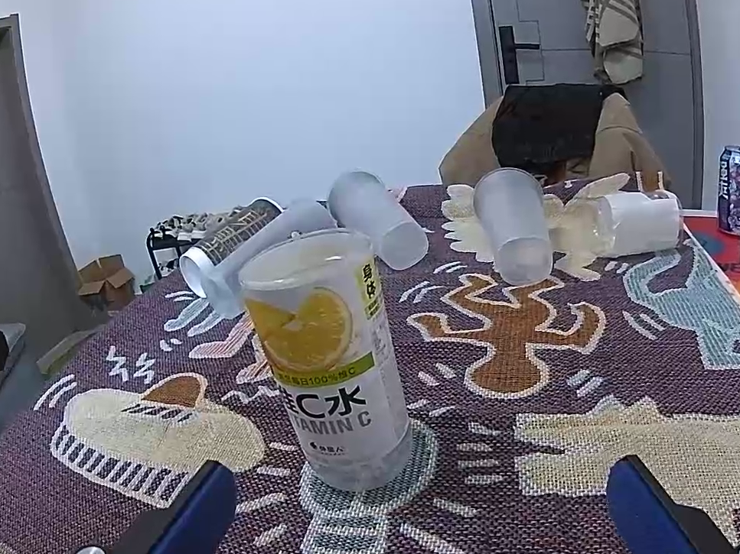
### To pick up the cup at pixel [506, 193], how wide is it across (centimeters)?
6.0

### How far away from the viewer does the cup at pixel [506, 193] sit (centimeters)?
48.8

